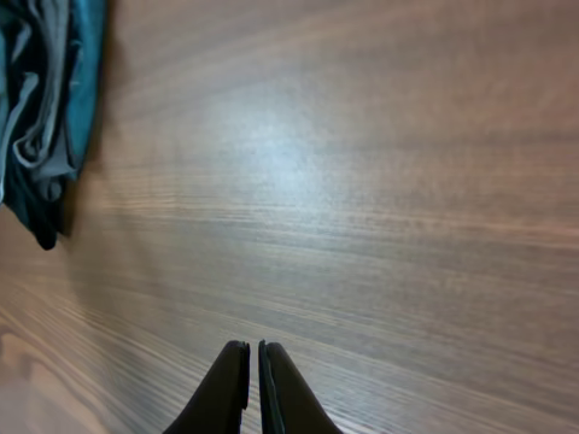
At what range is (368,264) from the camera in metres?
0.256

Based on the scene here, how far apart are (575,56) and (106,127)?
1.375 ft

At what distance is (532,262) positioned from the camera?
20.8 cm

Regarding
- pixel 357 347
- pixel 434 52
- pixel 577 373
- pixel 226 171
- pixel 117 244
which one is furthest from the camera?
pixel 117 244

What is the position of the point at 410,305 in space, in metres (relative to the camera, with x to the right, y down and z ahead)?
(0.072, 0.053, 0.242)

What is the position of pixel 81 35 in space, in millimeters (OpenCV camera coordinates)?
(-234, -204, 416)

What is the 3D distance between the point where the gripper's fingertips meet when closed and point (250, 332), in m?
0.225

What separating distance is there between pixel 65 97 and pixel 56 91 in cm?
1.6

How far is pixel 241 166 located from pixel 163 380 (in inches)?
8.84

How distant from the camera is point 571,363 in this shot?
0.200m

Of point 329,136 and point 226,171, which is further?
point 226,171

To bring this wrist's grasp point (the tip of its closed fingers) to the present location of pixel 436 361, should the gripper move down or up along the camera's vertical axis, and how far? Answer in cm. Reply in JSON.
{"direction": "down", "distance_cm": 4.9}

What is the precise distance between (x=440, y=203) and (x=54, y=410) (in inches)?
22.11

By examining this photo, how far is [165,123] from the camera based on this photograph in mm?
373

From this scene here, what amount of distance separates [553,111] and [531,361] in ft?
0.411

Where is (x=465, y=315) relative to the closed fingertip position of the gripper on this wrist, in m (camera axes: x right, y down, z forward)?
(0.105, 0.020, 0.131)

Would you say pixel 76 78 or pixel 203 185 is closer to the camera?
pixel 203 185

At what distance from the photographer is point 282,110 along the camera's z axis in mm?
295

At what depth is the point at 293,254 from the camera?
0.288 meters

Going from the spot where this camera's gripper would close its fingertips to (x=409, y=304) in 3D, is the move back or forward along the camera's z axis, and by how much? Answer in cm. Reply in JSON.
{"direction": "forward", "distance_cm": 14.8}

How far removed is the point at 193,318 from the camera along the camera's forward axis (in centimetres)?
34.8

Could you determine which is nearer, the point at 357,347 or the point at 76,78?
the point at 357,347

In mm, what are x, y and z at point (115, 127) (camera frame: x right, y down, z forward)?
(-196, -101, 423)

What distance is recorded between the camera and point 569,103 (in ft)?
0.659

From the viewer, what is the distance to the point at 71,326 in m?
0.477

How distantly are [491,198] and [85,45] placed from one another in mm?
434

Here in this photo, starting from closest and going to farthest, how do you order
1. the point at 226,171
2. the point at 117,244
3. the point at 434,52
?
1. the point at 434,52
2. the point at 226,171
3. the point at 117,244
